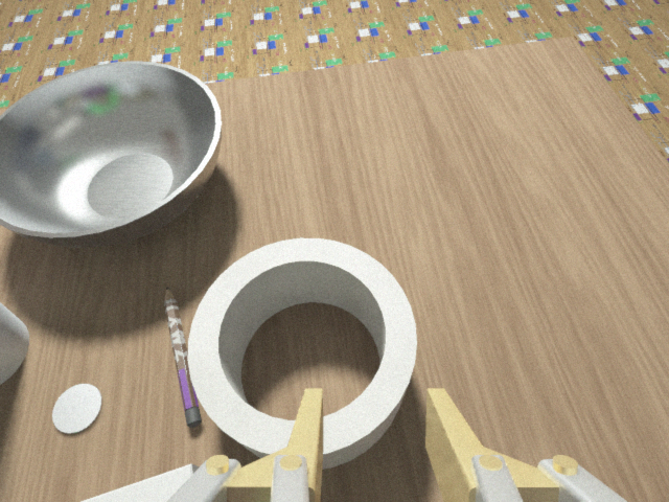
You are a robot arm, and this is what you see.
(1) The pencil near (182, 361) nearer to the lens than the bowl near (107, 154)? Answer yes or no.
Solution: Yes.
(2) Is the surface at (662, 140) nearer the camera than the coin near (77, 408), or is it the reverse? Tell me briefly.
Solution: The coin near (77, 408), I think.
(3) Find the depth of the surface at (610, 121). Tell me briefly.
Solution: Around 0.331 m.
(4) Give me the depth of the surface at (331, 52). Tell me briefly.
Solution: About 1.863 m from the camera.
(5) Which is further off, the surface at (179, 30) or the surface at (169, 433)? Tell me briefly.
Solution: That's the surface at (179, 30).
(6) How far is the surface at (313, 335) from me, looking through this camera? Tell me briefly.
Solution: About 0.251 m from the camera.
(7) I'm checking: the surface at (396, 259) further than 0.58 m from the camera? Answer yes or no.
Solution: No.
(8) Measure the straight-line distance from the pencil near (182, 361) to the bowl near (107, 154). Tell me briefly.
Solution: It comes to 0.179 m.
